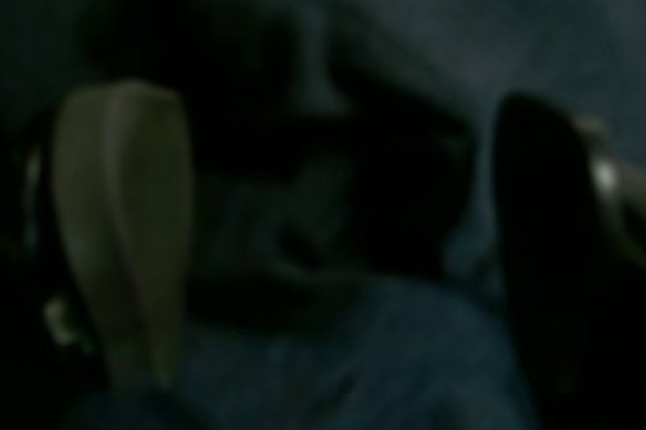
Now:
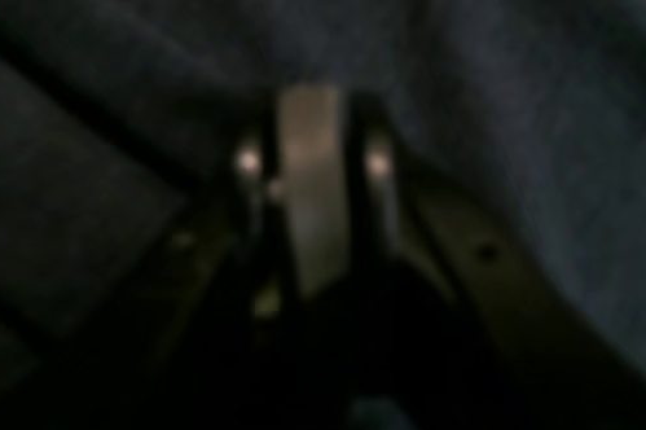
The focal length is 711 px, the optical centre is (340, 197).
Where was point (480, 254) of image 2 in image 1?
on the gripper
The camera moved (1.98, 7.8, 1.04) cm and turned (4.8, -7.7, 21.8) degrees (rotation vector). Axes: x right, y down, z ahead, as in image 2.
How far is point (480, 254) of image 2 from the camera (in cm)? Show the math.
Same point in image 1: it moves with the camera, so can't triangulate
Estimated depth ≈ 8.1 cm
